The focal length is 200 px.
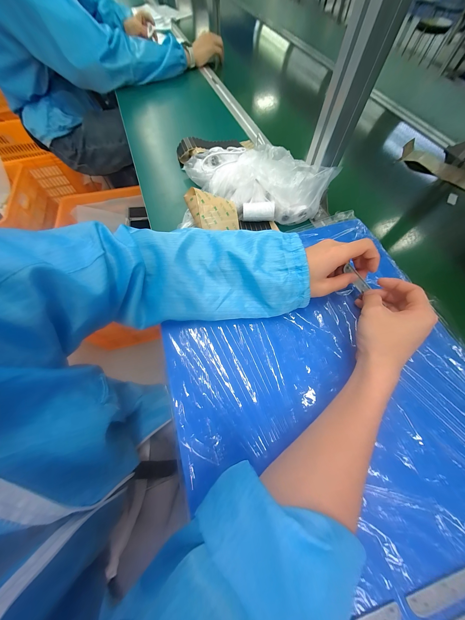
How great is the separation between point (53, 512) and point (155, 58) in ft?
3.524

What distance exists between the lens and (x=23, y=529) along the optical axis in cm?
15.7

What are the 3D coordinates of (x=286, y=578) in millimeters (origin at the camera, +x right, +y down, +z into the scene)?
(35, 176, 130)

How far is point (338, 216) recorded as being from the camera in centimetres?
38.5

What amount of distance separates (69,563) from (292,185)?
20.10 inches

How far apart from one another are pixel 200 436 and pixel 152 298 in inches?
7.40

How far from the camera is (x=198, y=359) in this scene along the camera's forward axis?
0.274 m

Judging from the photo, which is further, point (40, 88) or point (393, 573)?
point (40, 88)

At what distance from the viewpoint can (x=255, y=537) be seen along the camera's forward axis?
0.142 meters

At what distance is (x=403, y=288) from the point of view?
25.8 centimetres

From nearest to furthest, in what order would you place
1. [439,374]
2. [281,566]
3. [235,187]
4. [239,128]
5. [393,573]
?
[281,566] < [393,573] < [439,374] < [235,187] < [239,128]

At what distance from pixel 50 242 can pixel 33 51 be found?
0.893 metres

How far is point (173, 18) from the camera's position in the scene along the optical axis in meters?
0.974

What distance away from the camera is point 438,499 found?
0.208 m

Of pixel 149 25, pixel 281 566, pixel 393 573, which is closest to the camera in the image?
pixel 281 566

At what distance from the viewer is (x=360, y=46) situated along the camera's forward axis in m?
0.222

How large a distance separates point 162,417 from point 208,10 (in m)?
2.810

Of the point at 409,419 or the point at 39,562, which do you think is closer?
the point at 39,562

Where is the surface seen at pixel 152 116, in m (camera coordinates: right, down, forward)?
(-0.282, -0.683, 0.700)

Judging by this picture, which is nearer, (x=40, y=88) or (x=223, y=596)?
(x=223, y=596)

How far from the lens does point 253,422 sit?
0.789 ft

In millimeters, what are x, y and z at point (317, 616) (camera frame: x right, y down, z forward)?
(55, 198, 128)

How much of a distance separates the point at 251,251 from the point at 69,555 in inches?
13.88
